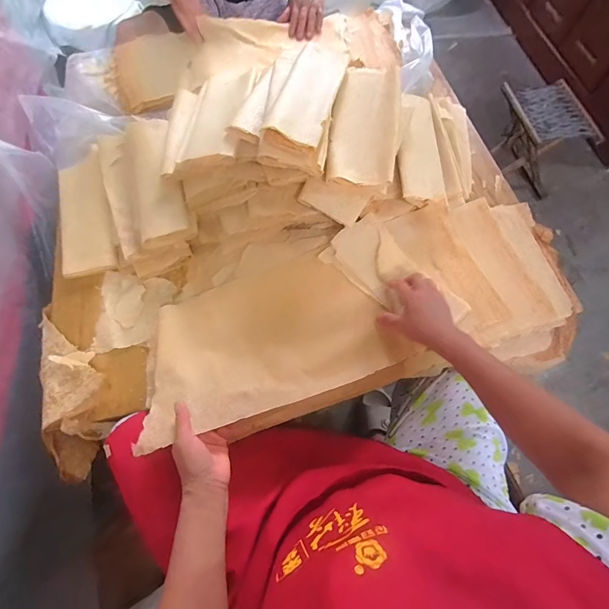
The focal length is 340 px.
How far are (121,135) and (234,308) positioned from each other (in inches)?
17.50

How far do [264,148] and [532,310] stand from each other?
0.57 metres

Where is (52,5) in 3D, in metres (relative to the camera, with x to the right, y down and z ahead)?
(-0.831, -0.987, 1.128)

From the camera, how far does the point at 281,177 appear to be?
619 mm

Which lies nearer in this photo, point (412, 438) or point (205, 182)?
point (412, 438)

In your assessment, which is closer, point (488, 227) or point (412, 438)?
point (412, 438)

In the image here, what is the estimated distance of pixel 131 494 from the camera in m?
0.51

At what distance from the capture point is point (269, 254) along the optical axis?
0.67 m

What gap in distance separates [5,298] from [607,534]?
90.4cm

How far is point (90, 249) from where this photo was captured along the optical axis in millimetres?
672

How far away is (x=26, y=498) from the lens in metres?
0.60

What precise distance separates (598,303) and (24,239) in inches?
69.84

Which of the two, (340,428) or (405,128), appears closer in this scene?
(405,128)

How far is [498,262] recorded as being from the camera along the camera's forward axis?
67.6 cm

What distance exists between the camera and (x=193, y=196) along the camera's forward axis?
0.64 meters

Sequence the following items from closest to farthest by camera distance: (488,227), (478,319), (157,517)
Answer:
(157,517) < (478,319) < (488,227)

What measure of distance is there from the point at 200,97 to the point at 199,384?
1.907 ft

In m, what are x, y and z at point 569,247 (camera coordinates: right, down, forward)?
(1.036, -0.222, 1.336)

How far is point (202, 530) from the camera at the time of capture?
40.8 cm

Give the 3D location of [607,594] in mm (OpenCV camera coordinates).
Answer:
(168, 161, 189)

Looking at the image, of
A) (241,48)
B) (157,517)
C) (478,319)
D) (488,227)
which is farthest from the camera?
(241,48)

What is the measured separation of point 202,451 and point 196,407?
72 mm

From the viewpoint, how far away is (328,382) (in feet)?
1.82
